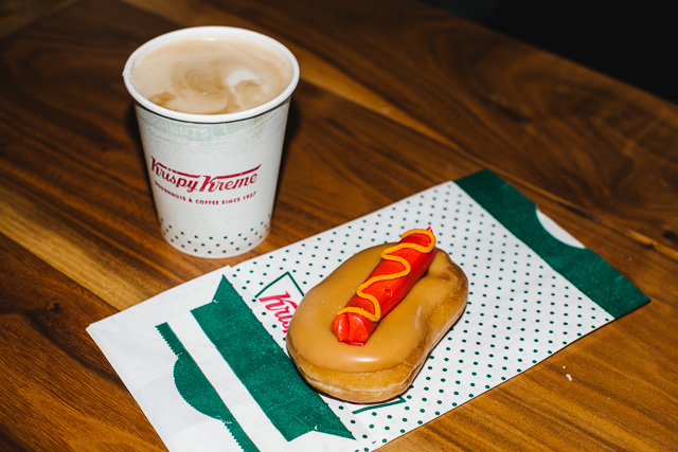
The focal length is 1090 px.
A gripper closing on the glazed doughnut seen at (386, 341) needs an opening of about 0.089 metres.
Lengthwise, the cup rim seen at (210, 32) comes in at around 0.091 metres.
Regardless of how they appear in the image, the bigger of the paper coffee cup seen at (212, 160) and the coffee drink seen at (212, 75) is the paper coffee cup.
